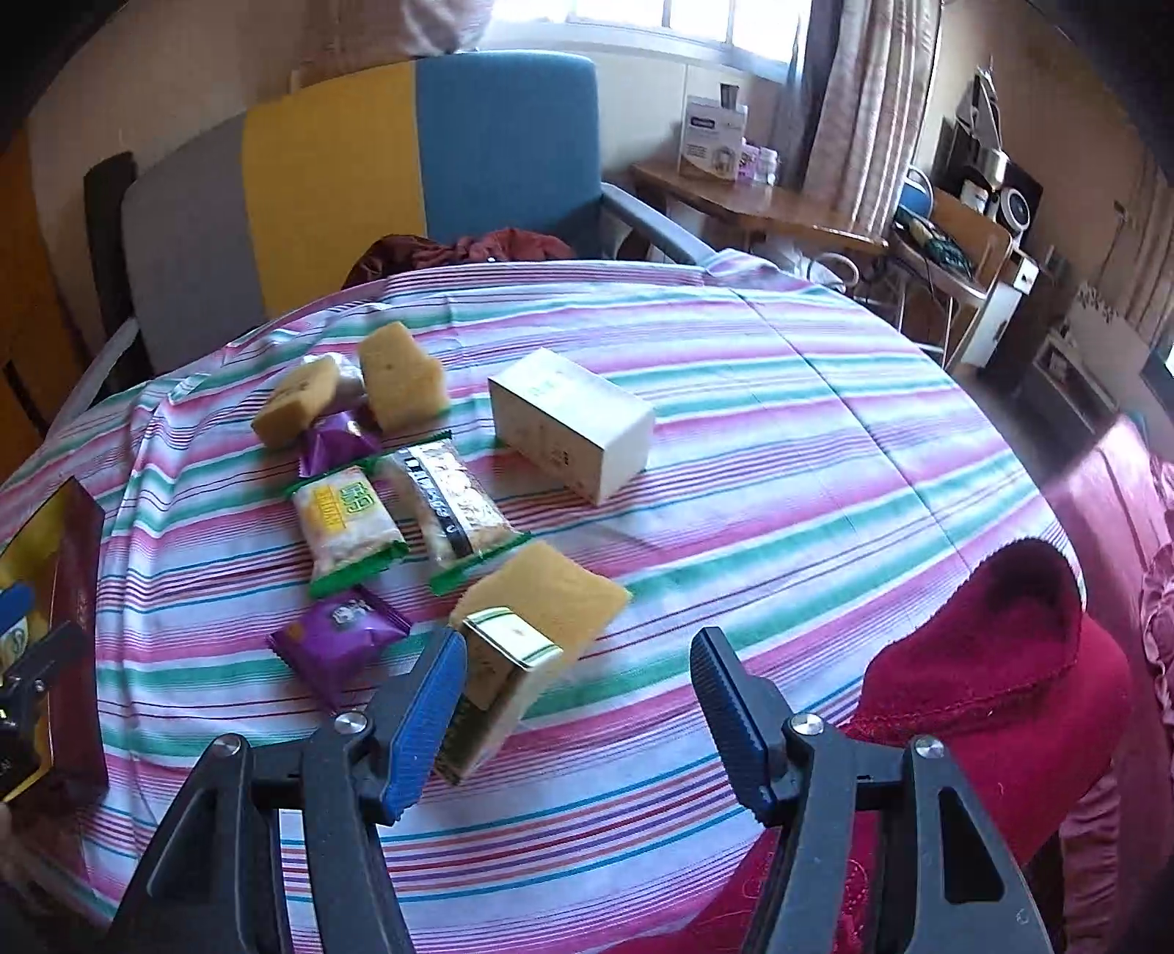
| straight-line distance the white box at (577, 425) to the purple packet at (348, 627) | 15.9 cm. |
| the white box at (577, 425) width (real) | 6.9 cm. |
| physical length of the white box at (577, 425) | 11.1 cm. |
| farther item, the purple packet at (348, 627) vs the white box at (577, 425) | The white box. |
